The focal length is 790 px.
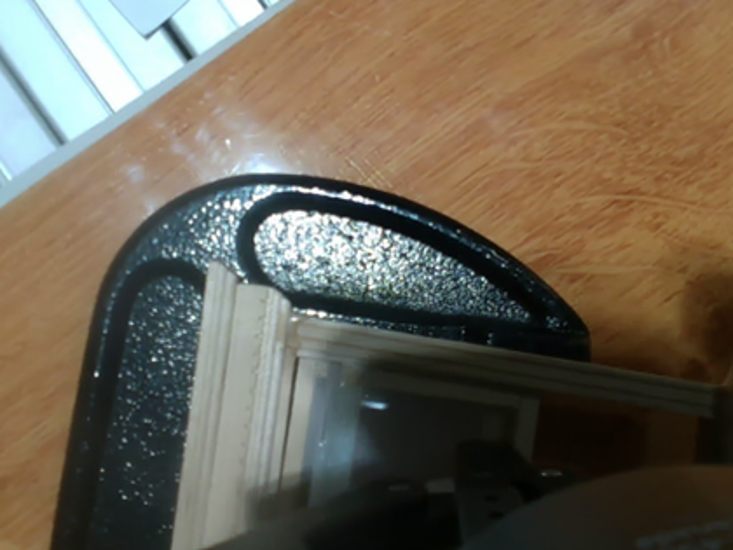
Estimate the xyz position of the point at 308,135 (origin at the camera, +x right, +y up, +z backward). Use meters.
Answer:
(-0.018, 0.042, -0.239)

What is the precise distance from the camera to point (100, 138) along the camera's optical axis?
235 mm

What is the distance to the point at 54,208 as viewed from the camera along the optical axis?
23.3 cm

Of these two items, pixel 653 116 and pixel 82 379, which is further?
pixel 653 116

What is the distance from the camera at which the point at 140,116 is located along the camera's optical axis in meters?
0.23

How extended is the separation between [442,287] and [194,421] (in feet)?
0.25

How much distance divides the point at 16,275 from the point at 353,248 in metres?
0.10

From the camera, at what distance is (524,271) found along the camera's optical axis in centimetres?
22.4

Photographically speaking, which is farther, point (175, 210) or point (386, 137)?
point (386, 137)

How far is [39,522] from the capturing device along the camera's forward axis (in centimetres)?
23.0

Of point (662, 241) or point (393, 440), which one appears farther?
point (662, 241)

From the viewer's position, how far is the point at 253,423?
206mm

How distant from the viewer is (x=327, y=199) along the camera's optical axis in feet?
0.73

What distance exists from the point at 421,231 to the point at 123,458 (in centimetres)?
10.5

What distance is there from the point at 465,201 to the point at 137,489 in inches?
5.01

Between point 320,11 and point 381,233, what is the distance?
72 millimetres

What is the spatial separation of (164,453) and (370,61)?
0.13 metres

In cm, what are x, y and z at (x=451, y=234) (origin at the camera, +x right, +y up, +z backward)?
(2.4, 1.1, -22.3)

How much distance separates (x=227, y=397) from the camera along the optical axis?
20.4 centimetres

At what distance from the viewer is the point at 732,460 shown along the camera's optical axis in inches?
7.83

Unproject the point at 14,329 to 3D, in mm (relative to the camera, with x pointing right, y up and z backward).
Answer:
(-104, -16, -231)
